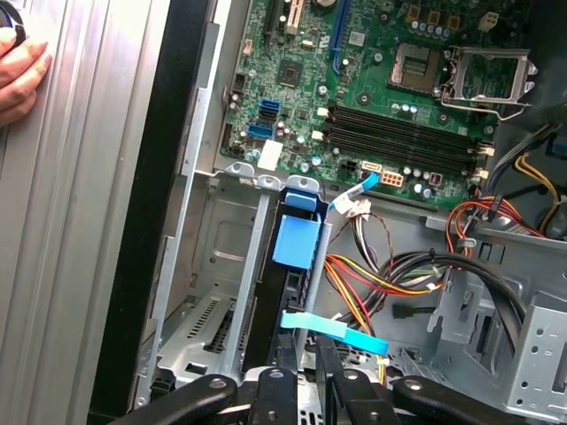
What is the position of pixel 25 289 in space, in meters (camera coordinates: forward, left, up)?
(0.353, 0.263, -0.073)

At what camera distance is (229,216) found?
0.34m

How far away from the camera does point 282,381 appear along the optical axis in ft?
0.34

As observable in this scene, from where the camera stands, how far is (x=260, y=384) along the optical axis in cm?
10.2

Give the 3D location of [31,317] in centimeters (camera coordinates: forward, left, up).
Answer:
(35.5, 25.9, -10.3)

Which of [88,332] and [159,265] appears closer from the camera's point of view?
[159,265]

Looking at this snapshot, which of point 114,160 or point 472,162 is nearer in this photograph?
point 472,162

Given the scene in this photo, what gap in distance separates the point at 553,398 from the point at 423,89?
9.91 inches

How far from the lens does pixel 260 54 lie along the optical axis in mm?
318

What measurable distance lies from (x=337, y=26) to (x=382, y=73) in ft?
0.19

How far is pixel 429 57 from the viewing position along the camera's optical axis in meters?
0.32

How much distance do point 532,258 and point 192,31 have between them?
0.840 feet

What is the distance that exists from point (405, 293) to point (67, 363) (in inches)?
13.48

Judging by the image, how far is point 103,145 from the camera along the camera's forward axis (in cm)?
34.4

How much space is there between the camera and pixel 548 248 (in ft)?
0.74

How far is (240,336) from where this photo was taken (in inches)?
7.80

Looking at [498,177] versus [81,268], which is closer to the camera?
[498,177]

